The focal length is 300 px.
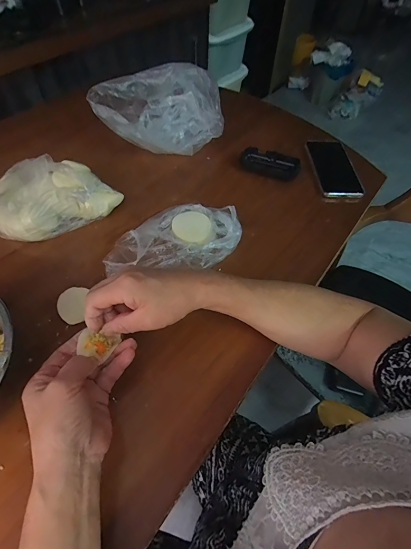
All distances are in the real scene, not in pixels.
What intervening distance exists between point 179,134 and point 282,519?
597mm

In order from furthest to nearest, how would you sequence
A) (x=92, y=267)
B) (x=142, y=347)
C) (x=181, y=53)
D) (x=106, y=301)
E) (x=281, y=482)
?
(x=181, y=53), (x=92, y=267), (x=142, y=347), (x=106, y=301), (x=281, y=482)

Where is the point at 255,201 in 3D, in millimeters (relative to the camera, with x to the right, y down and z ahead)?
(89, -130, 538)

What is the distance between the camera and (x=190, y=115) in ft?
1.998

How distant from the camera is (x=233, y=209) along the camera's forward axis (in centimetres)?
49.0

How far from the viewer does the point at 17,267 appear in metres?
0.481

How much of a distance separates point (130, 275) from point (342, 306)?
246 mm

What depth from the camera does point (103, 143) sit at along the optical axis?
650mm

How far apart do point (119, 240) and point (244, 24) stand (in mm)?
1449

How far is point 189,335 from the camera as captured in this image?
0.401 m

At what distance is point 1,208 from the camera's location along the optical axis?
451 mm

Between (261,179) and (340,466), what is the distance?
1.551ft

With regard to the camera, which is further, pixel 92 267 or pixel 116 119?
pixel 116 119

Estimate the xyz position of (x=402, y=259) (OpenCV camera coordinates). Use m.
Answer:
(1.047, -0.077, 1.615)

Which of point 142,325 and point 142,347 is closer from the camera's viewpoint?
point 142,325

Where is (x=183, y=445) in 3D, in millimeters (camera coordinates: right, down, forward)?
(-26, 200, 357)

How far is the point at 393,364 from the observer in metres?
0.289

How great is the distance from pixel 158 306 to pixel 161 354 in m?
0.114

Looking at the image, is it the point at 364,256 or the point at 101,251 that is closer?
the point at 101,251

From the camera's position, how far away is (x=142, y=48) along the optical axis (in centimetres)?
112.1

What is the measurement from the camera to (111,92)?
50.6 cm

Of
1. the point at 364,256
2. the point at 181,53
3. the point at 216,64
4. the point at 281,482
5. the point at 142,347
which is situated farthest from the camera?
the point at 364,256

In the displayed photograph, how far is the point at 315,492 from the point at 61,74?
1.098 meters
